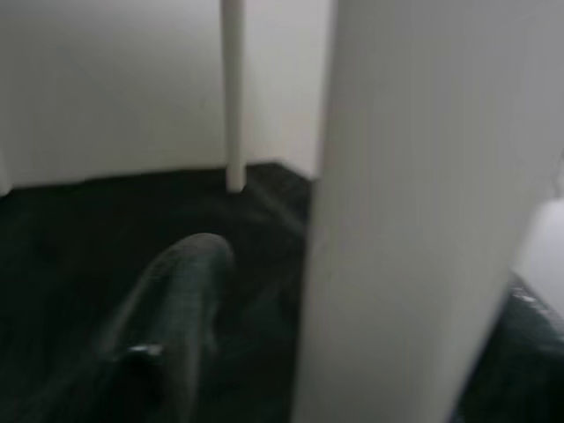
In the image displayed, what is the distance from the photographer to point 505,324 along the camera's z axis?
62mm

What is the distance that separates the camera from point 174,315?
0.193 feet

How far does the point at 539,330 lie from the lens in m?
0.06

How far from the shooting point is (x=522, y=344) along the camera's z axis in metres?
0.06
